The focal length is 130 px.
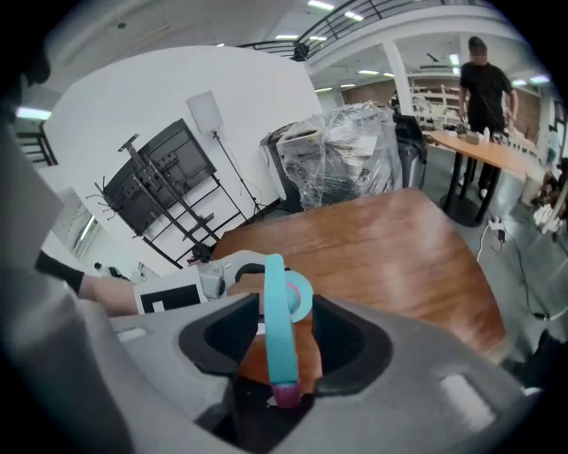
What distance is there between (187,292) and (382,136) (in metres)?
0.83

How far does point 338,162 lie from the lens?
0.55 meters

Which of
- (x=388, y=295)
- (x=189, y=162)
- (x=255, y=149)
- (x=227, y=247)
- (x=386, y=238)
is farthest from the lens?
(x=255, y=149)

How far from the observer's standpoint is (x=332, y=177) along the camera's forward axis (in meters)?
0.61

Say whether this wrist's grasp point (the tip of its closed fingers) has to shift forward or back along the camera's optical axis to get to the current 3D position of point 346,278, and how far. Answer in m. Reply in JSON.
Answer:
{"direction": "forward", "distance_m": 0.205}

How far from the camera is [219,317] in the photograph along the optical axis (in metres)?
0.06

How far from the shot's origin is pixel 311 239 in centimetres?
44.9

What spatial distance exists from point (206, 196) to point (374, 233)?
1.57 metres

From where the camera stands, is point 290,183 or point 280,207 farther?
point 280,207

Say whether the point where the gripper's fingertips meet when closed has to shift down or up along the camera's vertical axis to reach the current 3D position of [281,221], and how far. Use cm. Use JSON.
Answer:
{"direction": "up", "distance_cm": 8.0}

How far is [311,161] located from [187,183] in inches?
48.54

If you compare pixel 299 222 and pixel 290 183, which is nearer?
pixel 299 222

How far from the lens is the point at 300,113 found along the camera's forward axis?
163.8 cm

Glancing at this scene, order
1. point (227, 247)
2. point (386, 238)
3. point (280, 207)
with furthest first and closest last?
1. point (280, 207)
2. point (227, 247)
3. point (386, 238)

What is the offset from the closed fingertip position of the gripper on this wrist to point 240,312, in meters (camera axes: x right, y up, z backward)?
(-0.022, -0.002, 0.030)

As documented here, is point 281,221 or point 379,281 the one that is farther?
point 281,221

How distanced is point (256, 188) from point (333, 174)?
4.110ft

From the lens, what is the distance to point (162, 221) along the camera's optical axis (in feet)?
3.96

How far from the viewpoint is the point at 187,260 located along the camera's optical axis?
161.6 cm

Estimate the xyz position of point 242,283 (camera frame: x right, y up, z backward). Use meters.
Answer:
(-0.144, -0.189, -0.424)

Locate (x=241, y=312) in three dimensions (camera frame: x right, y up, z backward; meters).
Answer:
(-0.029, -0.057, -0.078)

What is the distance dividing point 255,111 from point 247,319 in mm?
1933

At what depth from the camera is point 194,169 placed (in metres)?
1.12

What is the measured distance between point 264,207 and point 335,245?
5.044ft

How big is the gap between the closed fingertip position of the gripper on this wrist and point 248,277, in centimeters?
36.6

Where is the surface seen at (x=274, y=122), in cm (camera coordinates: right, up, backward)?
(-14.1, 135.8, -148.4)

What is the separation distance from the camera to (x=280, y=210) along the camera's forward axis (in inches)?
73.45
